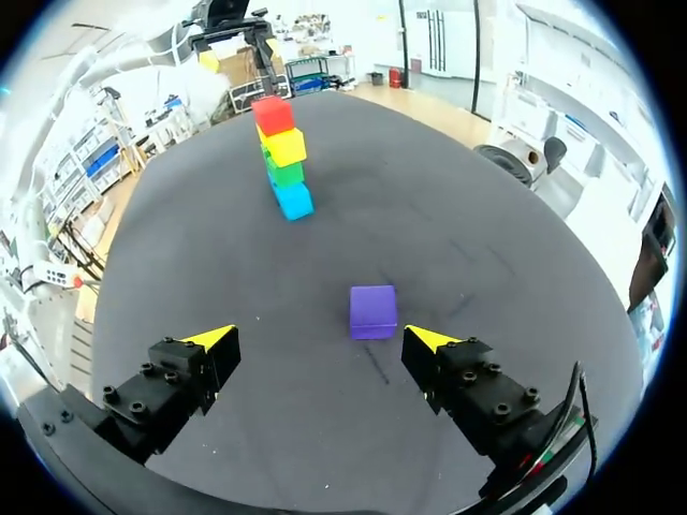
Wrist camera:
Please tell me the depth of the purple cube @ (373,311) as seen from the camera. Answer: 138 mm
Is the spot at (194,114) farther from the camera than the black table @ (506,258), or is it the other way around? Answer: the spot at (194,114)
